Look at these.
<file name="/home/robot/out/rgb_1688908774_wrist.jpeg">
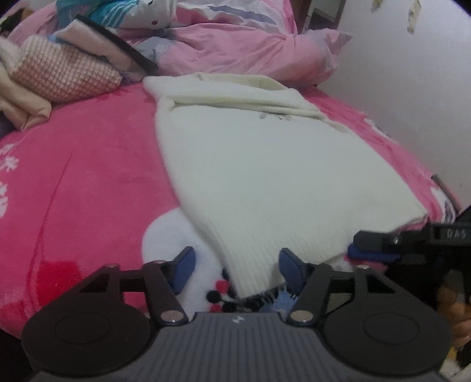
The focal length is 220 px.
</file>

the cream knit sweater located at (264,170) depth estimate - 24.7 centimetres
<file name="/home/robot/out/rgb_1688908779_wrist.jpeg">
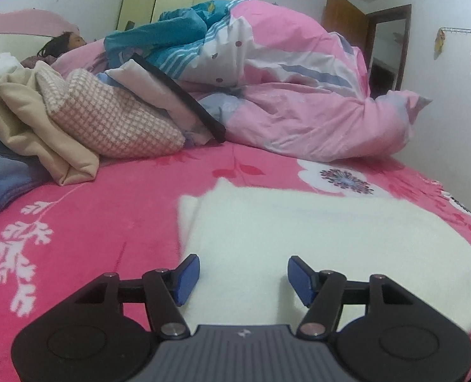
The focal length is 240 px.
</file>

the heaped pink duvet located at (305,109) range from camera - 63.2 centimetres
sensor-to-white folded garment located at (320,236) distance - 22.1 centimetres
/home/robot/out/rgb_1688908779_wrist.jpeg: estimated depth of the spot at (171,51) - 65.1 centimetres
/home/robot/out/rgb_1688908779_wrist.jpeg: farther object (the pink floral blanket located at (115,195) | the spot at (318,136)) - the spot at (318,136)
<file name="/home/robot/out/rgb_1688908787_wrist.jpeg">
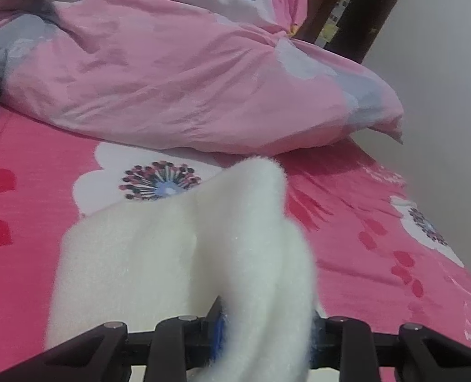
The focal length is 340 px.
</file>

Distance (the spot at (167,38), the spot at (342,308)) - 49.8 centimetres
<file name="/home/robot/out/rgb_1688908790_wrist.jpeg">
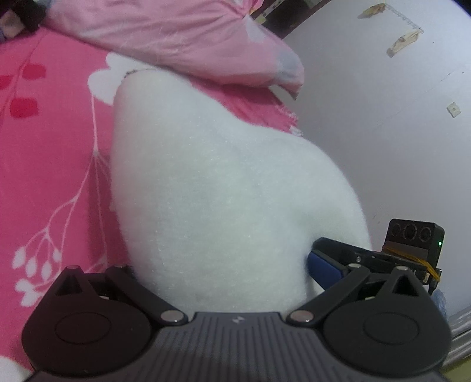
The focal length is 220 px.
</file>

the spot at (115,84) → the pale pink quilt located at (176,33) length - 19.8 centimetres
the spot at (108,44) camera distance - 28.5 centimetres
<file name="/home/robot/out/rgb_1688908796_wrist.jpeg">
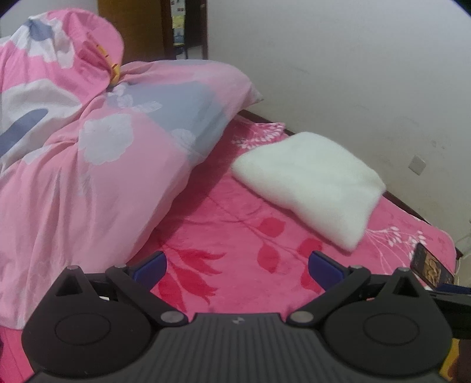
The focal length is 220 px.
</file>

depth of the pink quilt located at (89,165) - 28.5 centimetres
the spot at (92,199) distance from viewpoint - 29.1 centimetres
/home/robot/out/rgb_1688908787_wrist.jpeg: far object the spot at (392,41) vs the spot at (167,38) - the spot at (392,41)
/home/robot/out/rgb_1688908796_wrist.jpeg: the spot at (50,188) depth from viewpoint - 25.8 centimetres
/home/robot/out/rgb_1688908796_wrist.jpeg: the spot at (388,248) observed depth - 34.3 centimetres
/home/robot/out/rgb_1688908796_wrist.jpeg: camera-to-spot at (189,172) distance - 36.6 centimetres
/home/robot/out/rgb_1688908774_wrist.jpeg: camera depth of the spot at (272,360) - 4.3 centimetres
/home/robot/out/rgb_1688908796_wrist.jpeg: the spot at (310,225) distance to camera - 38.2 centimetres
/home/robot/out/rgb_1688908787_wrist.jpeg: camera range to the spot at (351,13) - 264.3 centimetres
